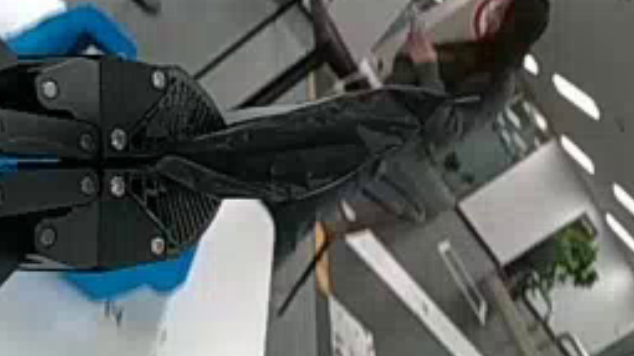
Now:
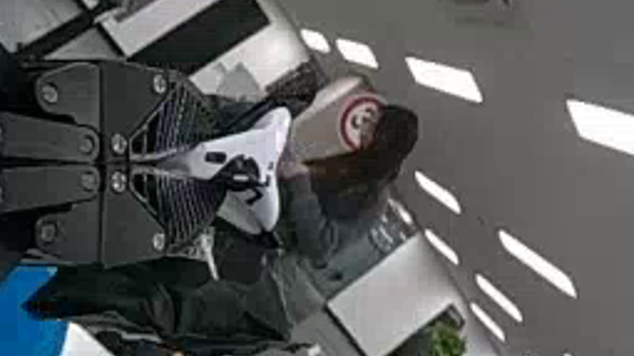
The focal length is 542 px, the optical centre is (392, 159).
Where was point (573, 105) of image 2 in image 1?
out of view
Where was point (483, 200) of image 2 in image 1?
[626, 105]
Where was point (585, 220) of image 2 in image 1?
out of view
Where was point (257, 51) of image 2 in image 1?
out of view
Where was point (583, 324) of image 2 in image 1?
out of view
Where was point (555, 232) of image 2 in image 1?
out of view
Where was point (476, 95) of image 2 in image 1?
out of view
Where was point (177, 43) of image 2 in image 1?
out of view
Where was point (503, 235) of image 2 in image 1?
out of view
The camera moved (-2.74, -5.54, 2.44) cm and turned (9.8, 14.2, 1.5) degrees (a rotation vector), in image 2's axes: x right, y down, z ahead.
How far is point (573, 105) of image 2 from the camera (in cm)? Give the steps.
Match in image 1: out of view, so can't triangulate
Depth by eye ≈ 324.7 cm
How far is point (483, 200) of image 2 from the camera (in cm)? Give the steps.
Match in image 1: (626, 105)
Lens distortion: small
Without the rotation = (626, 105) rotated by (-9.8, -14.2, -1.5) degrees = (478, 195)
Shift in x = 478 - 483 = -5 px, too small to triangulate
Depth by eye ≈ 579.4 cm
